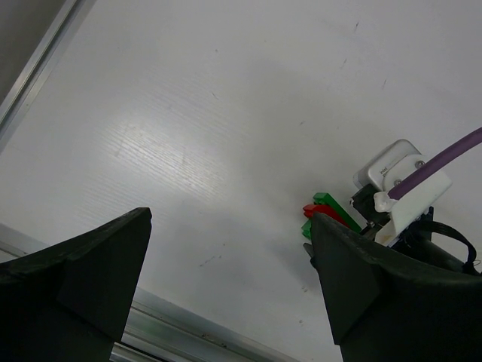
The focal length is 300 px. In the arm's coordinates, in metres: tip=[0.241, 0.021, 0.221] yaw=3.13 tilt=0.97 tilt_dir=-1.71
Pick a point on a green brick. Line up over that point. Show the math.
Green brick: pixel (321, 197)
Going straight down, the gripper lands at: (203, 211)
Offset right in the image ≈ 0.139 m
Offset up in the image ≈ 0.018 m
Image right, in the arm's axes = (cos(yaw), sin(yaw)) = (cos(3.13), sin(3.13)) = (-1.000, 0.012)
Image up, in the arm's axes = (-sin(yaw), cos(yaw)) = (-0.012, -1.000)
Move = offset right × image right + offset up × image up = 0.139 × (-1.000, 0.012) + 0.018 × (-0.012, -1.000) = (-0.139, -0.016) m
Goal = tip + move = (0.241, 0.021) + (-0.139, -0.016) = (0.102, 0.005) m
Length of the move = √((-0.139)² + (-0.016)²) = 0.140 m
Lined up before moving (within 0.02 m)? 0.140 ≥ 0.02, so no
